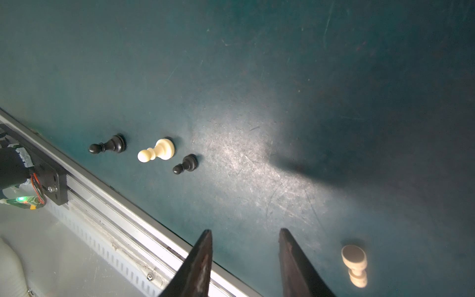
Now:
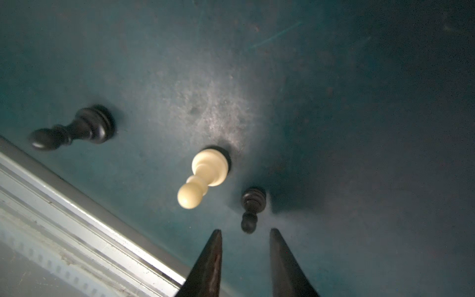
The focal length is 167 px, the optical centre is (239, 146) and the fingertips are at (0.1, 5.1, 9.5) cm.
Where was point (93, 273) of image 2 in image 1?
[128, 255]
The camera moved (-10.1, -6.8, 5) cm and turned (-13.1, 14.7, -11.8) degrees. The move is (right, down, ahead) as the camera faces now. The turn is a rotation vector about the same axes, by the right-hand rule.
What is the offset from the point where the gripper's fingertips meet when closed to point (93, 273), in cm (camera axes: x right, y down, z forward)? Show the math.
In image 1: (128, 255)
Lens distortion: small
With the camera's turn undone = (128, 255) rotated by (13.1, -14.7, 11.8) degrees = (50, 195)
Parallax in y = 195 - 273 = -78 px
Pixels from centre = 195 - 146 = 49 px
Depth = (focal length * move down - pixels from centre * move ahead) / parallax = (167 * (-6.8) - 49 * 5) / (-78) = (-1135.6 - 245) / (-78) = -1380.6 / (-78) = 17.7 cm
Right of the camera ~ -15.6 cm
Down from the camera ~ 12.6 cm
Offset = (right, down, depth) - fingertips = (-15.6, 12.6, 17.7) - (0.1, 5.1, 9.5) = (-15.7, 7.5, 8.2) cm
Between the fingers? no
